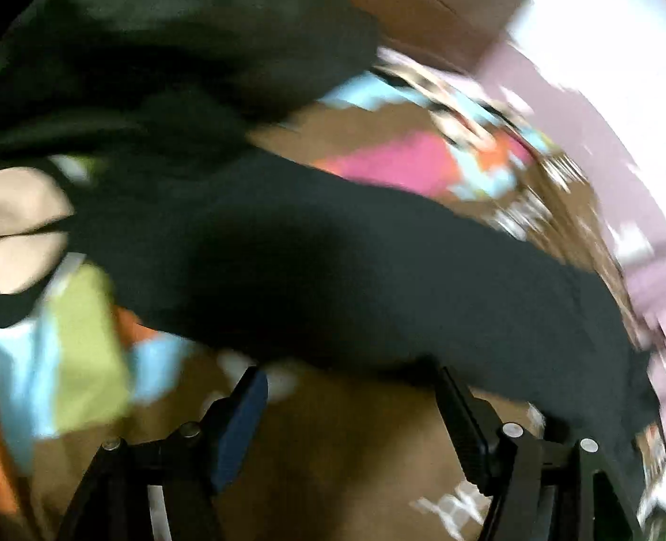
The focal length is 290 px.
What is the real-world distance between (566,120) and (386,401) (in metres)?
1.225

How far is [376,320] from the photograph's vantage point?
13.4 centimetres

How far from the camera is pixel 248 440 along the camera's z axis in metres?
0.084

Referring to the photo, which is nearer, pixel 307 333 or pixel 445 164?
pixel 307 333

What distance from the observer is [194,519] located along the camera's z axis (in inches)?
1.49

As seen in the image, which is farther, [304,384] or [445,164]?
[445,164]

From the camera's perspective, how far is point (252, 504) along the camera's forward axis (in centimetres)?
8.9

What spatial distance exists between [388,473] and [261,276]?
0.110 m

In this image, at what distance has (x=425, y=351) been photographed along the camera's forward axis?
0.133 m

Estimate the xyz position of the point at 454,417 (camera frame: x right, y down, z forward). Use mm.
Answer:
(42, 51, 86)

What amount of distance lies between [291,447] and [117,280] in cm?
12.0

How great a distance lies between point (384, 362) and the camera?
0.132 metres

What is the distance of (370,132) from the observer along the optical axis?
25.8 cm

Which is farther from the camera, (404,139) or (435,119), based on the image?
(435,119)

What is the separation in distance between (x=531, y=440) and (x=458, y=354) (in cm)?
7.9

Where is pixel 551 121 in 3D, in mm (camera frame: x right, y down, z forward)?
(824, -602, 778)

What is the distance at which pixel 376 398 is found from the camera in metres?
0.128

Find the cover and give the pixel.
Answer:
[82,347]
